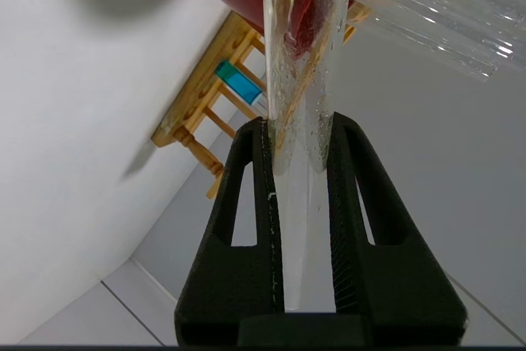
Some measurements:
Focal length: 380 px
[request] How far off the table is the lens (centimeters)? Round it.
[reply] 13 cm
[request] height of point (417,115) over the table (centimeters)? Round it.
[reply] 19 cm
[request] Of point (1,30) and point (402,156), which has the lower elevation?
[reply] point (1,30)
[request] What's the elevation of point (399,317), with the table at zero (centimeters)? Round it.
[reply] 17 cm
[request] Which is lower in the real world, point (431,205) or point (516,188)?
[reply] point (431,205)
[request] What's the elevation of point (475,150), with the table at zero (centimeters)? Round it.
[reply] 28 cm
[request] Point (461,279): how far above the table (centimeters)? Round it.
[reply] 39 cm
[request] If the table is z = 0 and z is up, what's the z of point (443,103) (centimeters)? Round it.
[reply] 21 cm
